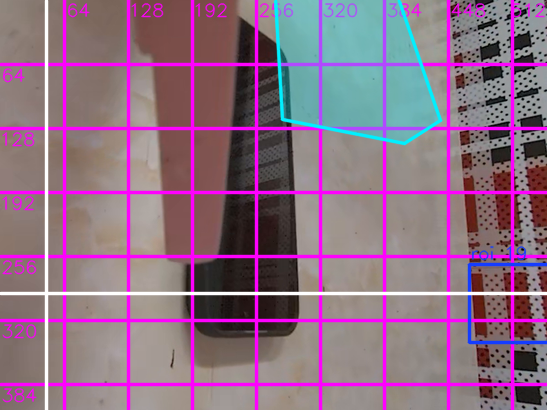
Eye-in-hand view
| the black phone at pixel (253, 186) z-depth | 0.231 metres |
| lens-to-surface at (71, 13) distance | 0.162 metres |
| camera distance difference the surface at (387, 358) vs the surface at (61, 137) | 0.207 metres |
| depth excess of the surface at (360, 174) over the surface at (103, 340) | 0.203 metres |
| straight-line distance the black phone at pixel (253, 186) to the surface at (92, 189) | 0.089 metres |
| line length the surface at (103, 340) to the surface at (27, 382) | 0.030 metres |
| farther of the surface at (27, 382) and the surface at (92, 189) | the surface at (92, 189) |
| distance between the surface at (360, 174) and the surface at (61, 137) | 0.250 metres |
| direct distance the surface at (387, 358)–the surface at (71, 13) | 0.302 metres |
